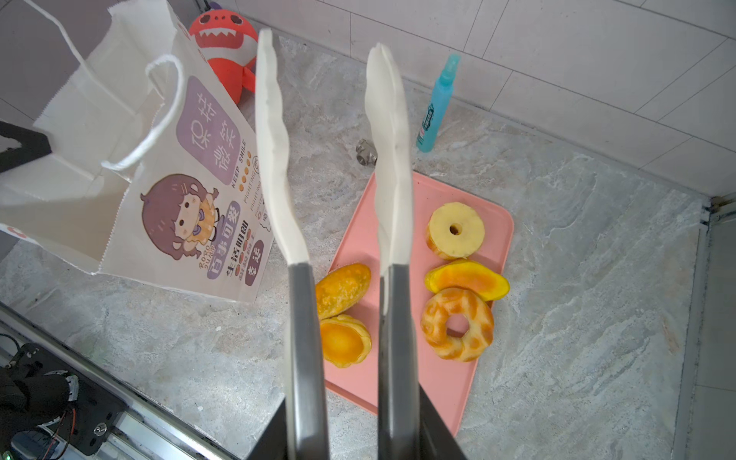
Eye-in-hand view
**Question:** Please determine whether the blue bottle is within 20 cm of the gripper's fingertips in straight-line distance. Yes or no?
**Answer:** No

**Question:** Left or right: which lateral move takes the gripper away from the bag located at x=162, y=219?
**Answer:** Right

**Question:** After a forward step of 9.6 cm, would the gripper's fingertips sit beyond the bag located at x=162, y=219? Yes or no?
**Answer:** No

**Question:** For moving the bag located at x=162, y=219 to the blue bottle, state the direction in the image: up or down.
**Answer:** Up

